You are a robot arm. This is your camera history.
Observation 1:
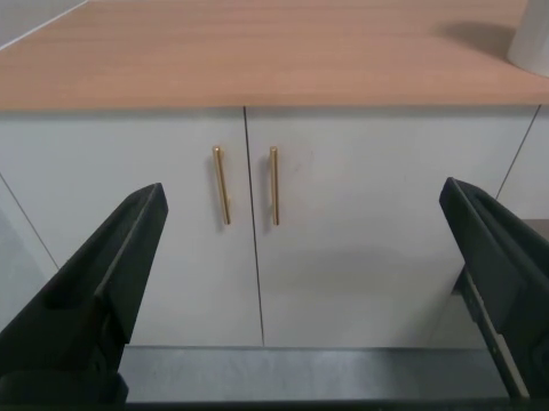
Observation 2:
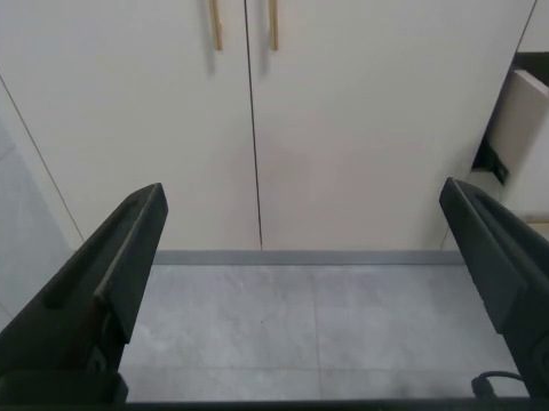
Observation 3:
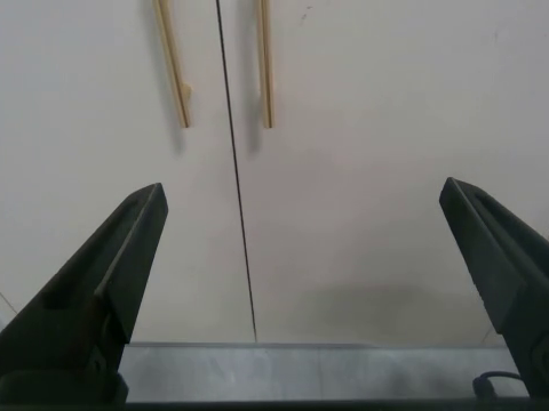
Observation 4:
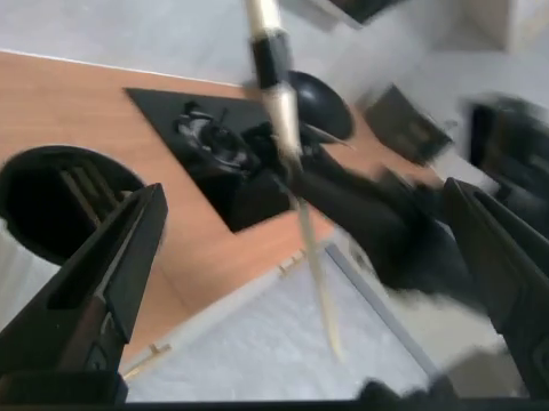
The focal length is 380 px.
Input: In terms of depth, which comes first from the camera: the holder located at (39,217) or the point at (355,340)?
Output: the holder located at (39,217)
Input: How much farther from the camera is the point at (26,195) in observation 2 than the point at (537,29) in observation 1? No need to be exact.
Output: 21 centimeters
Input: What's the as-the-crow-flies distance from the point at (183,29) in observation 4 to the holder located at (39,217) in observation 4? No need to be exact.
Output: 77 centimeters
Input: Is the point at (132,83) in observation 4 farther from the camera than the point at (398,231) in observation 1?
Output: yes
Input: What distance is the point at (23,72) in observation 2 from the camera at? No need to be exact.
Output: 59 centimeters
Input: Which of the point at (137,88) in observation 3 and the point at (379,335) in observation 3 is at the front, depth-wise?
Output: the point at (137,88) in observation 3
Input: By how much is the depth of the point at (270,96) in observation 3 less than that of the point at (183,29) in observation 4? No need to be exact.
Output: 58 centimeters
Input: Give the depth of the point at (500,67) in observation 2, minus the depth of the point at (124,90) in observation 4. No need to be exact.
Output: -22 centimeters
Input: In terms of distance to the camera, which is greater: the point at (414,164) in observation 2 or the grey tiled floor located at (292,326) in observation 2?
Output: the grey tiled floor located at (292,326) in observation 2
